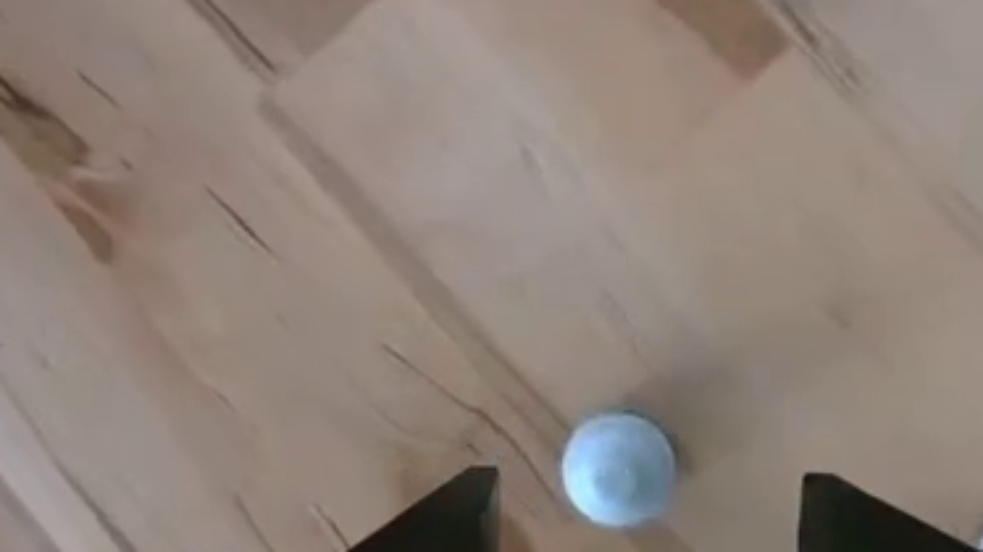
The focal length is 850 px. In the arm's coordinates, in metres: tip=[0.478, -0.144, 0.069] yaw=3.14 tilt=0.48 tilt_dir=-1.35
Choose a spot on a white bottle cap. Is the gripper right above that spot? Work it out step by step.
White bottle cap: pixel (621, 466)
Where the gripper would land: (669, 509)
Gap right in the image: about -0.006 m
Gap up in the image: about 0.007 m
Image right, in the arm's axes = (cos(yaw), sin(yaw)) = (cos(3.14), sin(3.14)) = (-1.000, 0.002)
Image up, in the arm's axes = (-sin(yaw), cos(yaw)) = (-0.002, -1.000)
Move = gap right * image right + gap up * image up = -0.006 * (-1.000, 0.002) + 0.007 * (-0.002, -1.000) = (0.006, -0.007) m
Goal = tip + move = (0.478, -0.144) + (0.006, -0.007) = (0.484, -0.151) m
Length of the move = sqrt(0.006^2 + (-0.007)^2) = 0.009 m
Lined up (within 0.02 m)? 0.009 < 0.02, so yes
